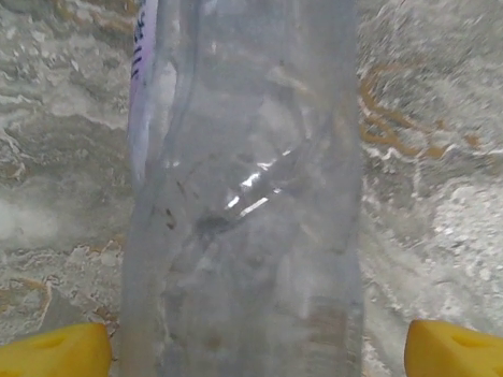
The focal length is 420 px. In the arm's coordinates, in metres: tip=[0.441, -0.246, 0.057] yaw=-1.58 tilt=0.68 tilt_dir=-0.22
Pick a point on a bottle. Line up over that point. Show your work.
Bottle: pixel (241, 310)
Going straight down, the gripper lands at: (237, 329)
Error right in the image ≈ 0.001 m
Error up in the image ≈ 0.005 m
Image right, in the arm's axes = (cos(yaw), sin(yaw)) = (cos(-1.58), sin(-1.58)) = (-0.009, -1.000)
Image up, in the arm's axes = (-sin(yaw), cos(yaw)) = (1.000, -0.009)
Move = error right · image right + error up · image up = 0.001 · (-0.009, -1.000) + 0.005 · (1.000, -0.009) = (0.005, -0.001) m
New position = tip + move = (0.441, -0.246) + (0.005, -0.001) = (0.446, -0.247) m
Distance to move = √(0.005² + (-0.001)²) = 0.005 m
Lined up before moving (within 0.02 m)? 0.005 < 0.02, so yes
